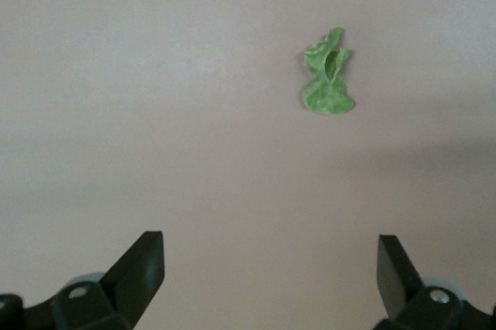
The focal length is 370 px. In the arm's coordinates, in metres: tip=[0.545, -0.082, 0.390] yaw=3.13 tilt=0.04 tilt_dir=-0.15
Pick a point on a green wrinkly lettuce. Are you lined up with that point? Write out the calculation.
Green wrinkly lettuce: pixel (328, 74)
Going straight down, the gripper lands at: (299, 134)
Offset right in the picture ≈ 0.044 m
Offset up in the picture ≈ 0.091 m
Picture right, in the arm's axes = (cos(yaw), sin(yaw)) = (cos(3.13), sin(3.13)) = (-1.000, 0.012)
Picture up, in the arm's axes = (-sin(yaw), cos(yaw)) = (-0.012, -1.000)
Move = offset right · picture right + offset up · picture up = 0.044 · (-1.000, 0.012) + 0.091 · (-0.012, -1.000) = (-0.045, -0.090) m
Target = tip + move = (0.545, -0.082) + (-0.045, -0.090) = (0.500, -0.172) m
Length of the move = √((-0.045)² + (-0.090)²) = 0.101 m
Lined up (within 0.02 m)? 0.101 ≥ 0.02, so no
